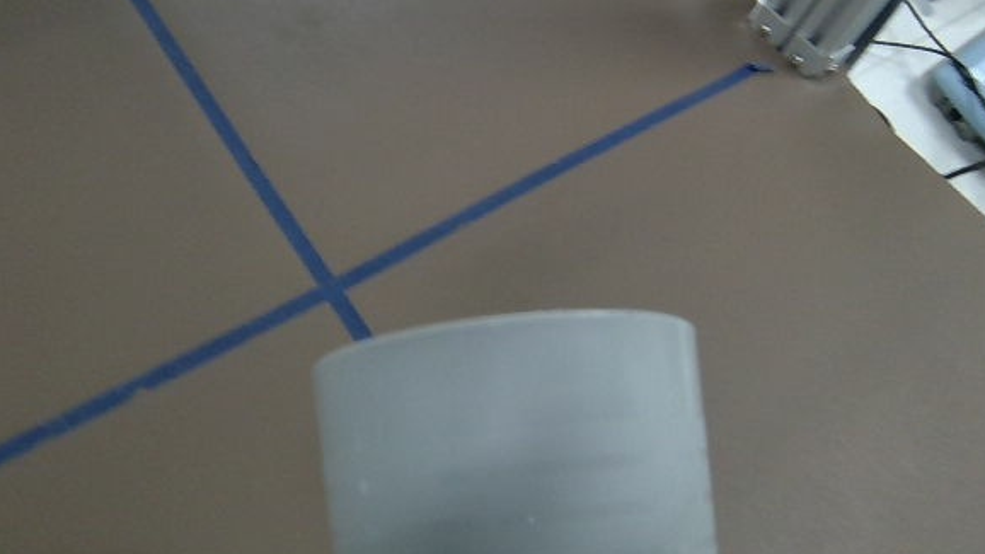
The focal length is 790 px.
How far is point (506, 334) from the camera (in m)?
0.114
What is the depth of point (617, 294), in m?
0.441
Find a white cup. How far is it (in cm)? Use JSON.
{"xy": [518, 478], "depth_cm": 11.1}
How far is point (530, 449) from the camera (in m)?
0.112
